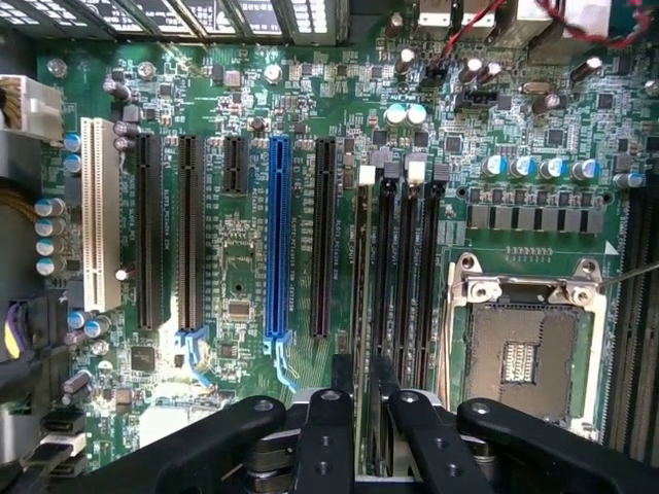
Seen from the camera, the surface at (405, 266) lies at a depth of 18.5 centimeters.
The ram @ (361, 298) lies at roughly 18.8 centimeters from the camera.
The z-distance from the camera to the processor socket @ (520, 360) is 19.0 centimeters.
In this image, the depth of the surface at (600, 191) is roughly 18.2 centimeters.
